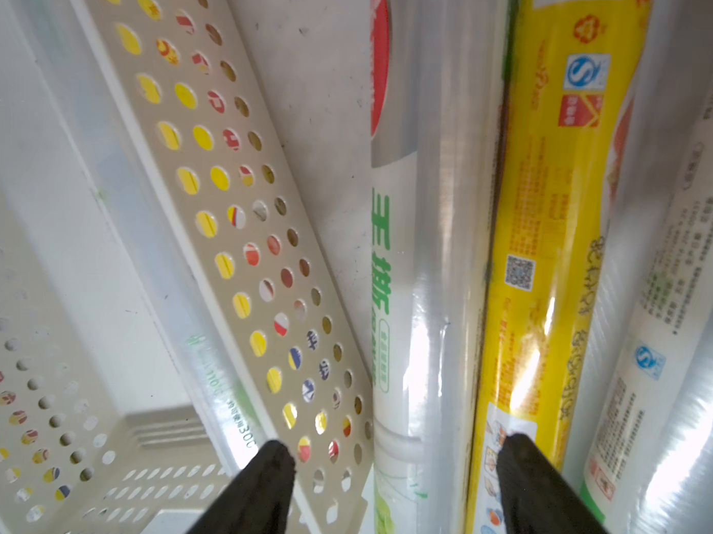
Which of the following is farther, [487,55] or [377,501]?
[377,501]

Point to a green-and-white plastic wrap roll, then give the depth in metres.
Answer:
(400,284), 0.128 metres

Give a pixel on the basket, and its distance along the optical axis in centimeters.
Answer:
[219, 220], 13.8 centimeters

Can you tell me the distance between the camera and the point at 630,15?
8.9 cm

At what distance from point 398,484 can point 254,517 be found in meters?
0.092

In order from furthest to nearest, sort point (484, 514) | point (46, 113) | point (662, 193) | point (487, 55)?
point (46, 113) → point (484, 514) → point (662, 193) → point (487, 55)

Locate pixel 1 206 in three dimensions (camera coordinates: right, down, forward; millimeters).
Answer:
(-254, -41, 270)

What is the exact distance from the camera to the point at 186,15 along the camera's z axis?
0.149 meters

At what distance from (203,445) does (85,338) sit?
0.121 m

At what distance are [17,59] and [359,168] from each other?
231mm

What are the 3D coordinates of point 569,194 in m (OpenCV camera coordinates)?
(0.069, -0.022, 0.106)

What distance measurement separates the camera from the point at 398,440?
0.488 feet

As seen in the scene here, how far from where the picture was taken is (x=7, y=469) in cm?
25.7

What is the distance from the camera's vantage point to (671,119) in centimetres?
12.0

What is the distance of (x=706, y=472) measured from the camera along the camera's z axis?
0.364 feet

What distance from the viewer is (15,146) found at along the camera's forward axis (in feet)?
0.836

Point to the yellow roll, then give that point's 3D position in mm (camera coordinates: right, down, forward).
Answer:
(544, 231), at (65, -12, 112)

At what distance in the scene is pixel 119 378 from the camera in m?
0.286

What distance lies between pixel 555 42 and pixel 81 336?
352 mm

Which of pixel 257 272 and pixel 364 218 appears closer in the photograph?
pixel 257 272
